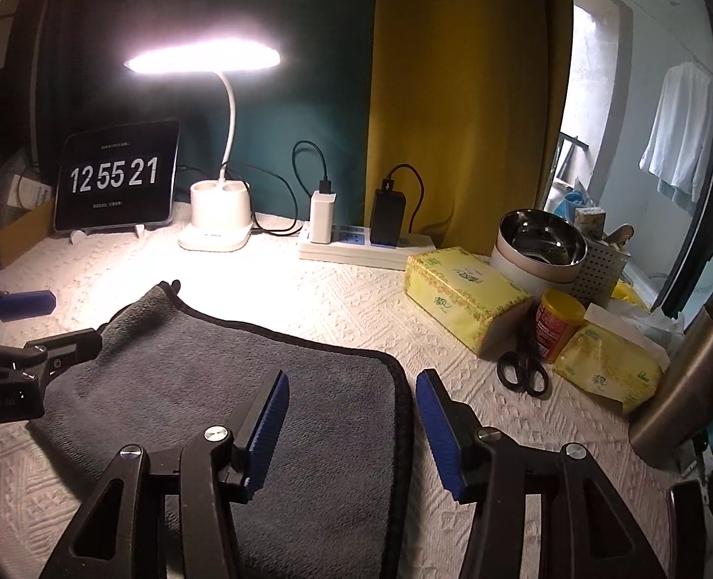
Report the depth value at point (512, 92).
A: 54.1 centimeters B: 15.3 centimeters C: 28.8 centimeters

C: 28.8 centimeters

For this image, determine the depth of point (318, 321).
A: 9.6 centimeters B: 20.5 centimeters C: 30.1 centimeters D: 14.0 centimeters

C: 30.1 centimeters

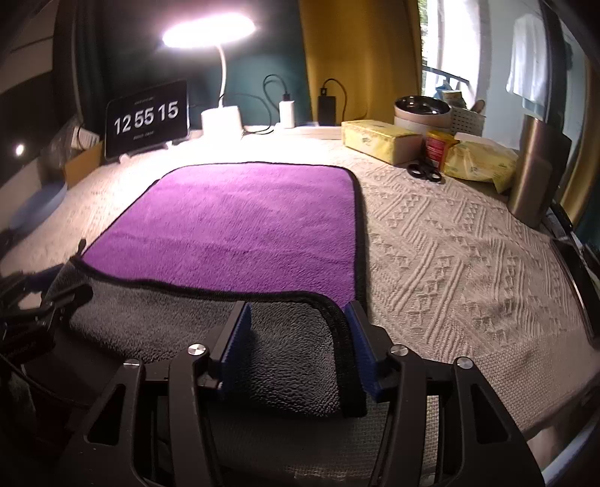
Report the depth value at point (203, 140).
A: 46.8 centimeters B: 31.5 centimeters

A: 46.8 centimeters

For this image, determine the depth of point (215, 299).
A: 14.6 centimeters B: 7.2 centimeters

A: 14.6 centimeters

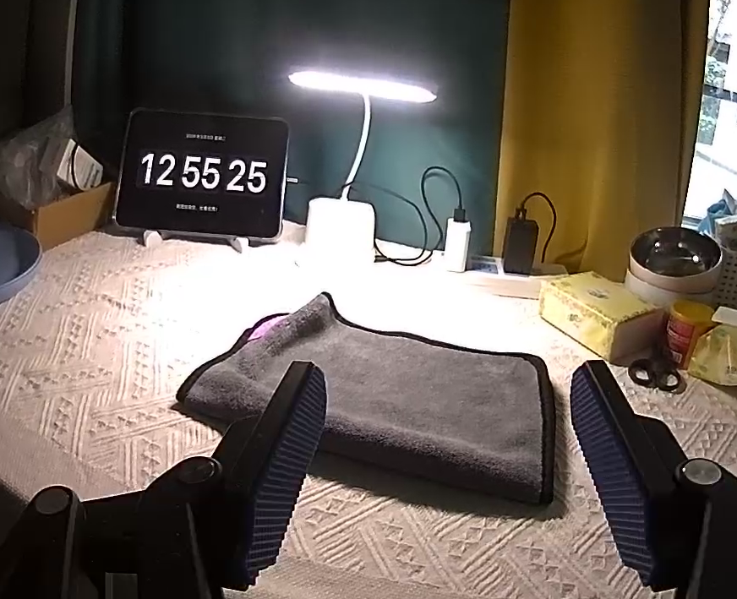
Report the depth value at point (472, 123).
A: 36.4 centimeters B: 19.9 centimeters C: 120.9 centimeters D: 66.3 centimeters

D: 66.3 centimeters

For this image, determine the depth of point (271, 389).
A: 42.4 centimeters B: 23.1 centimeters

A: 42.4 centimeters

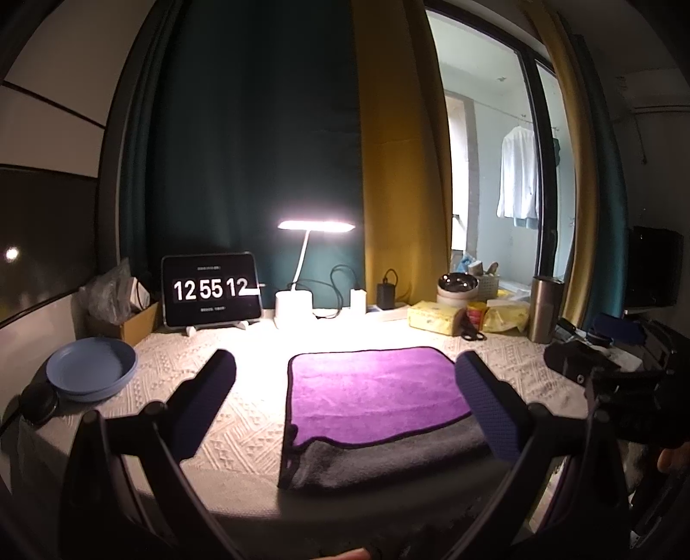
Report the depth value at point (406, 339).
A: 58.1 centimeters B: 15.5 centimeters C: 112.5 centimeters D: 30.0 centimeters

A: 58.1 centimeters

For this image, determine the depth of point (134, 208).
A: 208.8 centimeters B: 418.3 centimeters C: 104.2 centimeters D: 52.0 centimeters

D: 52.0 centimeters

